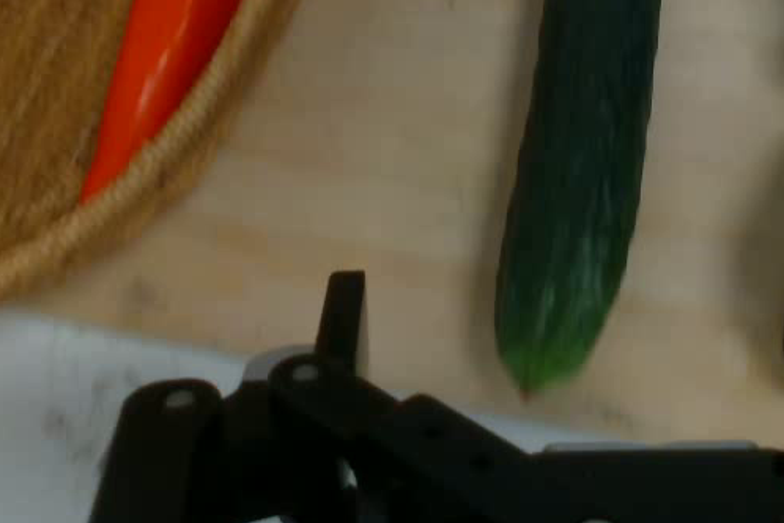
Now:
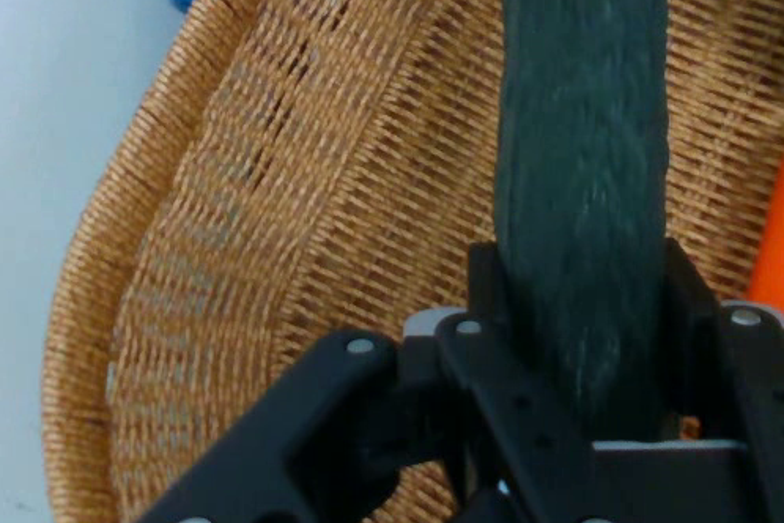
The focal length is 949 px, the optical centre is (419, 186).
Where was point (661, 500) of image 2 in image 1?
on the gripper
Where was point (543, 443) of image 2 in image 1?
on the gripper
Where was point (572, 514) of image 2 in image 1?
on the gripper
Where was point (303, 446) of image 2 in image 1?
on the gripper
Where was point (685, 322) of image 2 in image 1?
on the gripper
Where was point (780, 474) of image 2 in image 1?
on the gripper
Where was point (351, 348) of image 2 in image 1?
on the gripper
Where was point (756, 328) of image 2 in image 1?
on the gripper
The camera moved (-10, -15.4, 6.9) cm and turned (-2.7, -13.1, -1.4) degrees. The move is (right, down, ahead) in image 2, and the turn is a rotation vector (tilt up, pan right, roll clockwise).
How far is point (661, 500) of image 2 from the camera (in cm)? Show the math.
Same point in image 1: it moves with the camera, so can't triangulate
Estimated depth ≈ 11.0 cm
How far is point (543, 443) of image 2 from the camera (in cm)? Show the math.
Same point in image 1: it moves with the camera, so can't triangulate
Estimated depth ≈ 11.2 cm
